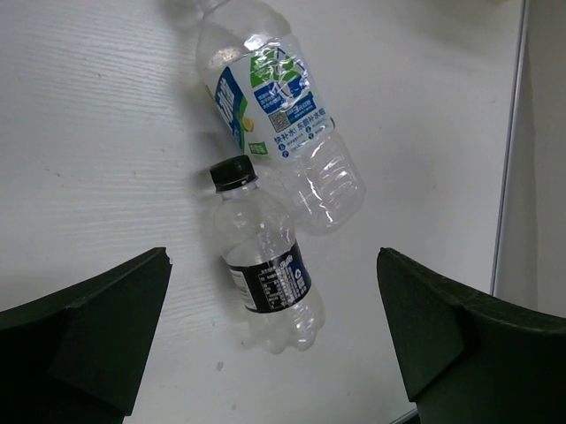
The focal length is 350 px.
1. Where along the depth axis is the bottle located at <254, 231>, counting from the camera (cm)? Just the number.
23.8
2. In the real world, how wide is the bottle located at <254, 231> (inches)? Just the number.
2.0
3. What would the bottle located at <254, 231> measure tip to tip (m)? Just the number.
0.153
